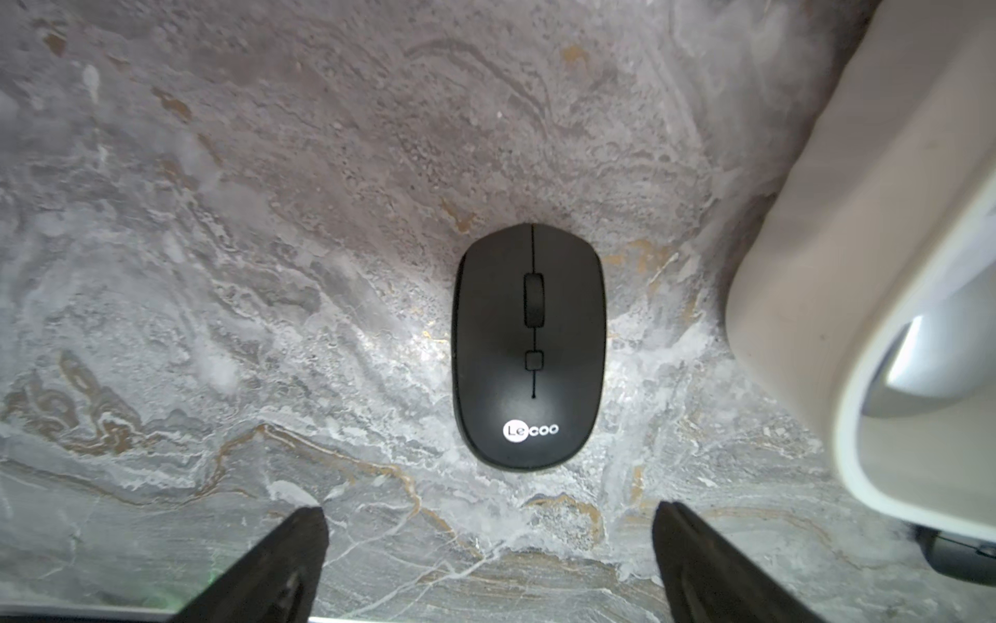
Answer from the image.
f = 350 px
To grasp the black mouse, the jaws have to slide right.
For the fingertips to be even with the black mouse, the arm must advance 4.4 cm.
